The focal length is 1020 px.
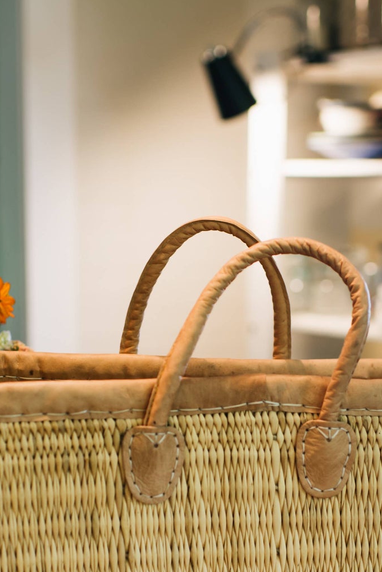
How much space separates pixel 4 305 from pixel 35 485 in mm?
245

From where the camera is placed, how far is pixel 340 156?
2.46 meters

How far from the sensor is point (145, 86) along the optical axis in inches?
106

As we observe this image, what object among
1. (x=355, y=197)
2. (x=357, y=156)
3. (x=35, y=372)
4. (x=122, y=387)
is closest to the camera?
(x=122, y=387)

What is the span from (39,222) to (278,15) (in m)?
0.86

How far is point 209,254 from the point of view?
2711 millimetres

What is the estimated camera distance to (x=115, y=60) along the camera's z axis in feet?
8.68

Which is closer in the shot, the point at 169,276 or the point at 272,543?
the point at 272,543

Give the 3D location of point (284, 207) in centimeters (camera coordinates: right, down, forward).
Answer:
(24, -20, 267)

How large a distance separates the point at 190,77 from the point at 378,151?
611mm

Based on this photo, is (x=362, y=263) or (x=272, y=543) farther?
(x=362, y=263)

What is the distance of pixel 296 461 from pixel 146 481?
0.11 m

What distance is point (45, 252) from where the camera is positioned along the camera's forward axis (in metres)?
2.51

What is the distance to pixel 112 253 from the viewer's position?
8.60ft

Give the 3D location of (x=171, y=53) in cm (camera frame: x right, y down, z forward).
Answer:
(-5, -60, 274)

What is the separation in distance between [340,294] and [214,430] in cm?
179

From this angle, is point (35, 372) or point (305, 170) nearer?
point (35, 372)

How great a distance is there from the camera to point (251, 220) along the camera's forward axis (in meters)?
2.53

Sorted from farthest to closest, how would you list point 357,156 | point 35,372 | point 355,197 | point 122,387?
1. point 355,197
2. point 357,156
3. point 35,372
4. point 122,387

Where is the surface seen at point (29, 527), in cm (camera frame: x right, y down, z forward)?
(-12, 17, 72)

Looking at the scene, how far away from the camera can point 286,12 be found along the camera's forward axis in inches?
100

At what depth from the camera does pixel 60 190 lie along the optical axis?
2532 mm

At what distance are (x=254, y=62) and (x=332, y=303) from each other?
2.07 feet
